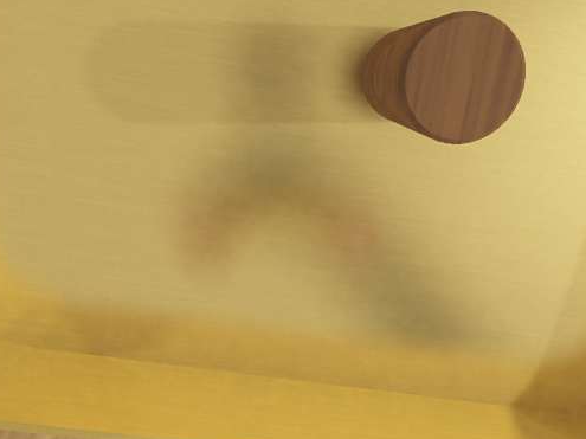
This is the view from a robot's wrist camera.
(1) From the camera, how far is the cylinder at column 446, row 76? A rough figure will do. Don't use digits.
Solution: Thirteen centimetres.
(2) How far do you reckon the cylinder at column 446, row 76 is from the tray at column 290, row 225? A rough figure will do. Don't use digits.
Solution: Eight centimetres.
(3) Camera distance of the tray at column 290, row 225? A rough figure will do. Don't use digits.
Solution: Nineteen centimetres.
